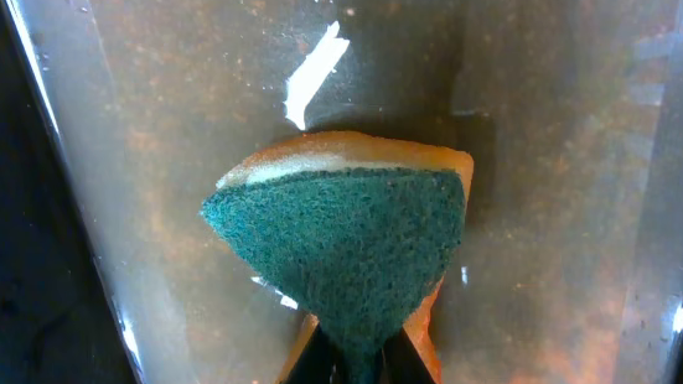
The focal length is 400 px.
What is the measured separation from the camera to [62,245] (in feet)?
0.387

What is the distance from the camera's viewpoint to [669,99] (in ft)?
0.290

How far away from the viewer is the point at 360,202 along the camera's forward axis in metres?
0.076

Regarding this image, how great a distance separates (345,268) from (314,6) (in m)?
0.059

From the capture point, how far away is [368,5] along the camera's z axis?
0.090 metres

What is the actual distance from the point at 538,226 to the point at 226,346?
4.12 inches

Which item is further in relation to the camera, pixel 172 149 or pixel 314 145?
pixel 172 149

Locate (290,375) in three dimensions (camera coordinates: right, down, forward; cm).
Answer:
(-0.9, 3.2, 7.1)

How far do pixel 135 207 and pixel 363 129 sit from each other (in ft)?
0.229

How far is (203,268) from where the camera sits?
0.405 feet

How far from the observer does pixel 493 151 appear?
0.099m

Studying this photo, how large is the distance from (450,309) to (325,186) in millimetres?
65

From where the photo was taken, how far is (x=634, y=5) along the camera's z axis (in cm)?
8.3

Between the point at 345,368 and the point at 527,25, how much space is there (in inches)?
3.28

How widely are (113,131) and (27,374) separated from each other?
0.069m

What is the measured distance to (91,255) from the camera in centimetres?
12.6

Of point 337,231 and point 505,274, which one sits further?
point 505,274

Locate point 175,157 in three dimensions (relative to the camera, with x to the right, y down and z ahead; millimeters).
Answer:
(-45, -9, 110)

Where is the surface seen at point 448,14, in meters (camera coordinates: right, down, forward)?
(0.024, -0.040, 0.089)

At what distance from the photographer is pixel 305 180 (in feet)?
0.253
